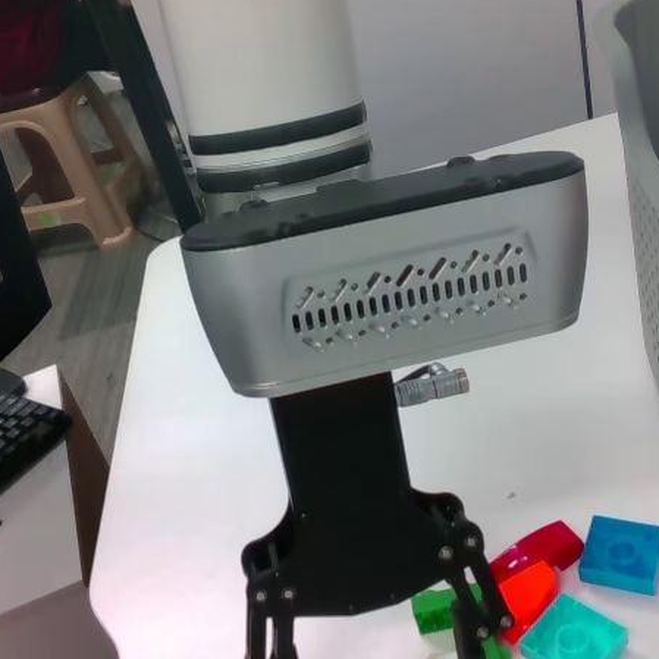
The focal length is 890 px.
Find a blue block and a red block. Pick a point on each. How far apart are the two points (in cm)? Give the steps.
Blue block: at (624, 552), depth ≈ 38.9 cm
Red block: at (543, 549), depth ≈ 39.9 cm
Offset in the image plane ≈ 3.2 cm
Depth offset = 39.9 − 38.9 = 1.0 cm
Total distance = √(offset in the image plane² + depth offset²) = √(3.2² + 1.0²) = 3.4 cm
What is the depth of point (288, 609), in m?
0.272
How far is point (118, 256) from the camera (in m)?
2.462
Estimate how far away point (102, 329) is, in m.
2.164
